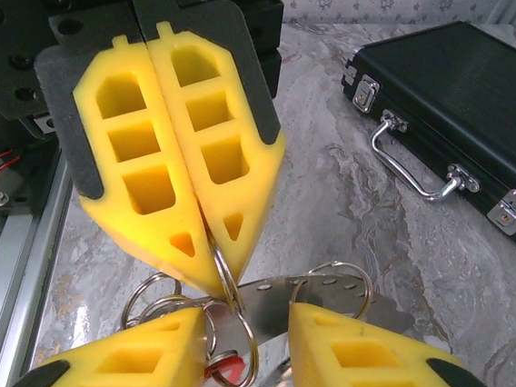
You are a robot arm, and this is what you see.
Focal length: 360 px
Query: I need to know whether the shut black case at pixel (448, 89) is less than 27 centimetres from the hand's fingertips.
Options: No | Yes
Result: No
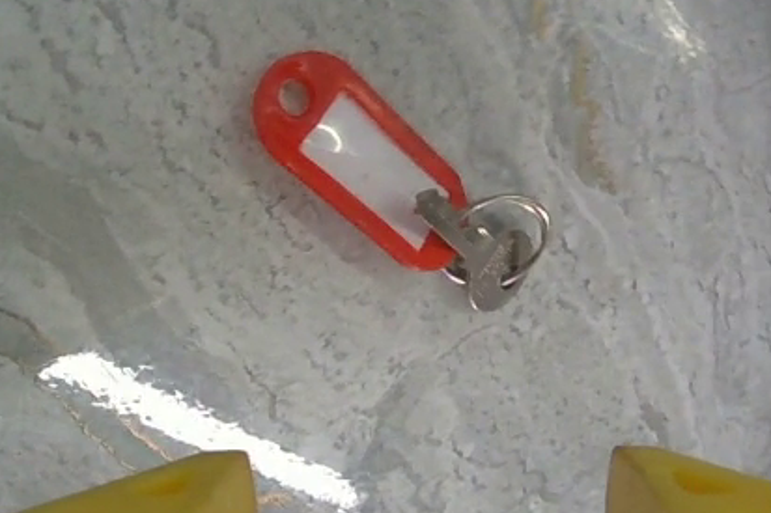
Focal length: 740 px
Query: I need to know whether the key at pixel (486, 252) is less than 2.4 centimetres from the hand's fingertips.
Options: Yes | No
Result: No
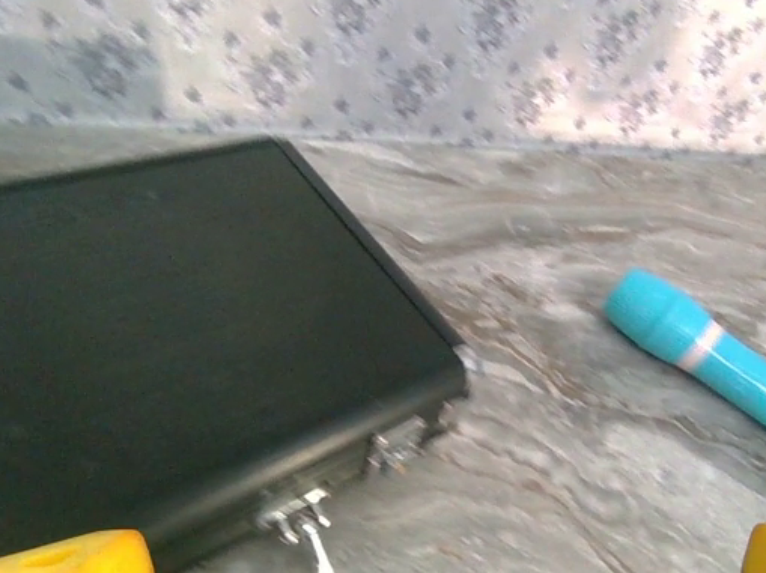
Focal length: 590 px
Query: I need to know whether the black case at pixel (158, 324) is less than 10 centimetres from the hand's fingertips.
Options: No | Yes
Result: No
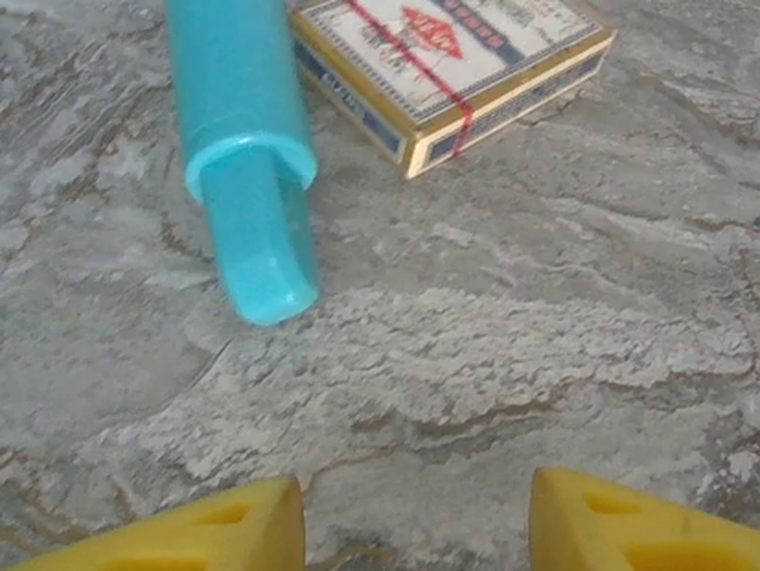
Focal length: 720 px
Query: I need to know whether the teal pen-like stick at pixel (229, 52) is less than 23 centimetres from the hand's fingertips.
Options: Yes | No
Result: Yes
